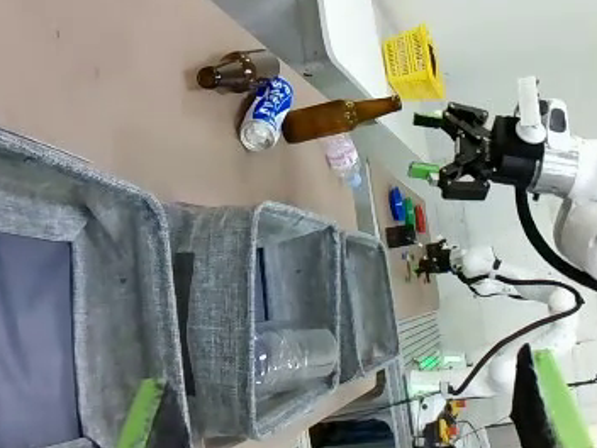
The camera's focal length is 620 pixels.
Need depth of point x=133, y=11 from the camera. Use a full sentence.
The camera sees point x=133, y=11 at a depth of 60.9 cm.
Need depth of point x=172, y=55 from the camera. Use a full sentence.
The camera sees point x=172, y=55 at a depth of 67.8 cm.
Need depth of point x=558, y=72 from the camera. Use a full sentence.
The camera sees point x=558, y=72 at a depth of 336.2 cm.
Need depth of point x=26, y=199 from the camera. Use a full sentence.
The camera sees point x=26, y=199 at a depth of 42.6 cm.
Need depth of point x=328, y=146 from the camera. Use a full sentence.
The camera sees point x=328, y=146 at a depth of 118.5 cm.
